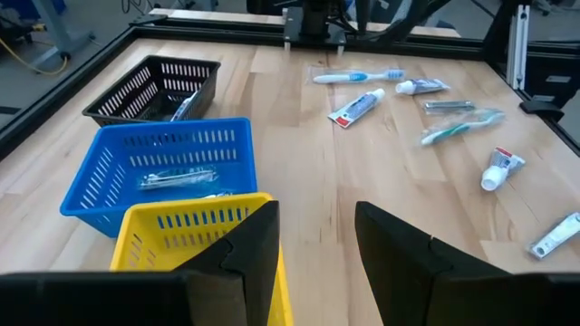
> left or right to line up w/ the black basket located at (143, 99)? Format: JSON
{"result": "left"}
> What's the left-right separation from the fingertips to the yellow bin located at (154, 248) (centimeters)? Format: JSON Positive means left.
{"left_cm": 13}
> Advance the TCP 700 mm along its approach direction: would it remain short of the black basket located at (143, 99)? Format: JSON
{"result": false}
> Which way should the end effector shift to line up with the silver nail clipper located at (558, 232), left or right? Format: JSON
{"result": "right"}
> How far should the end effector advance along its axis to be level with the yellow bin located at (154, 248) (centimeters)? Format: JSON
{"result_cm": 11}
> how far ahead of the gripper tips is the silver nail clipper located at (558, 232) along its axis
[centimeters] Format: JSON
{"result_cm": 16}
